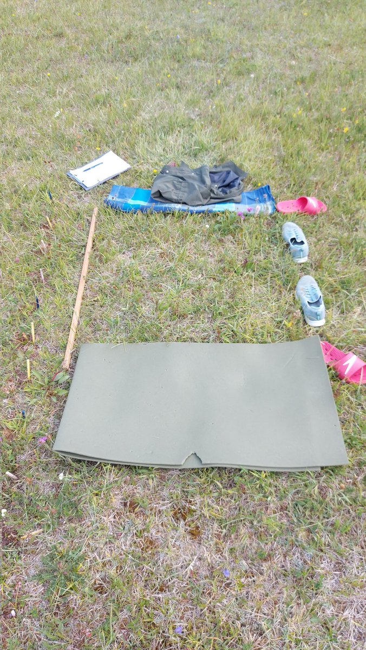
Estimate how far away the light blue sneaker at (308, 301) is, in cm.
219.1
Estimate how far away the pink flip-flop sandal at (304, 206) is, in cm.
269.9
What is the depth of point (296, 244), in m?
2.47
